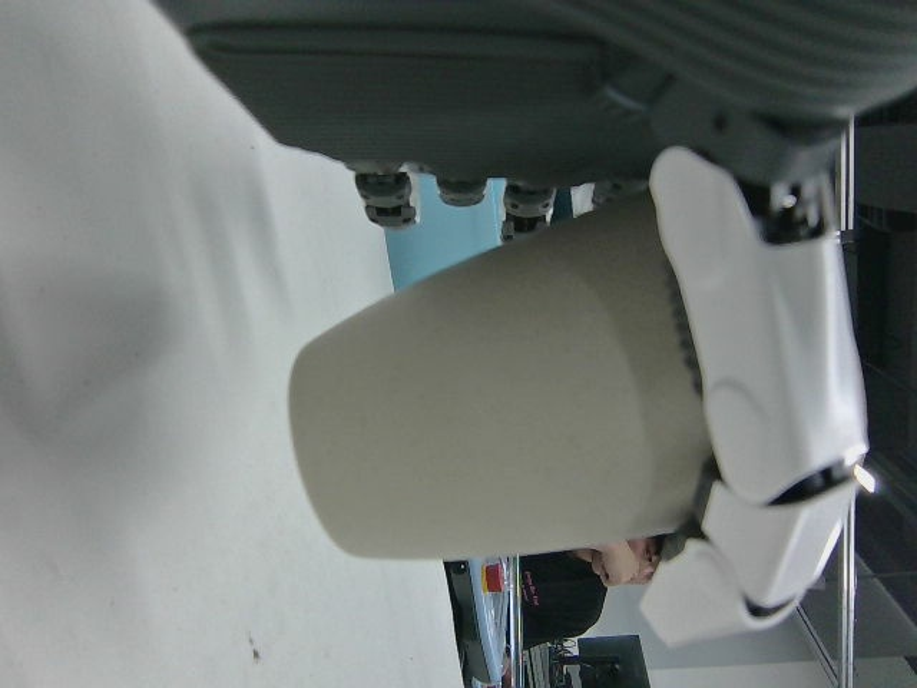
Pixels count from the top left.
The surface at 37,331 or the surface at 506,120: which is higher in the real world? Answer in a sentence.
The surface at 506,120 is higher.

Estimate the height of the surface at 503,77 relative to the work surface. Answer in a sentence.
It's 120 millimeters up.

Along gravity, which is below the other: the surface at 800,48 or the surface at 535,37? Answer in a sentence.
It's the surface at 535,37.

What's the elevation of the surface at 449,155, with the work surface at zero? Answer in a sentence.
Its height is 110 millimeters.

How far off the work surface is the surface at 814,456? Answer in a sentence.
Its height is 151 millimeters.

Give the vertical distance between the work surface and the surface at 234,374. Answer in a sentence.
Its height is 0 millimeters.

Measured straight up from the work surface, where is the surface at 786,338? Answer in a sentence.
Its height is 148 millimeters.

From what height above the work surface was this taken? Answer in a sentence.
It's 122 millimeters up.

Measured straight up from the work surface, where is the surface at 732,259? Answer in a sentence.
It's 144 millimeters up.

